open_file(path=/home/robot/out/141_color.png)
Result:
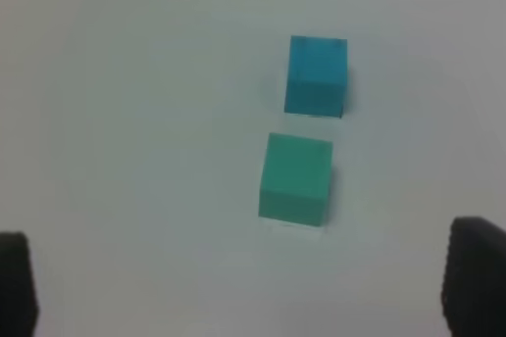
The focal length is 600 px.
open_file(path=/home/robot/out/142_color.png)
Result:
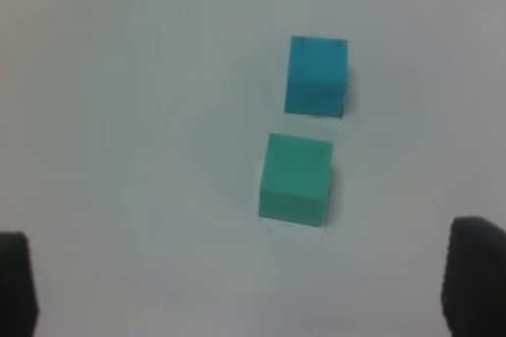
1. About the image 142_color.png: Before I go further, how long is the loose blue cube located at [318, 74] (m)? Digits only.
0.056
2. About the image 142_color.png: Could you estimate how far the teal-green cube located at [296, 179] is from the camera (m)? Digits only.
0.359
